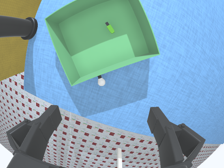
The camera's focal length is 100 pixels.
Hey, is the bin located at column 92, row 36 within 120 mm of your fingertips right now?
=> No
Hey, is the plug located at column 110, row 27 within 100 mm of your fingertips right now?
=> No
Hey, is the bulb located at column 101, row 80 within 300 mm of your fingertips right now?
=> Yes
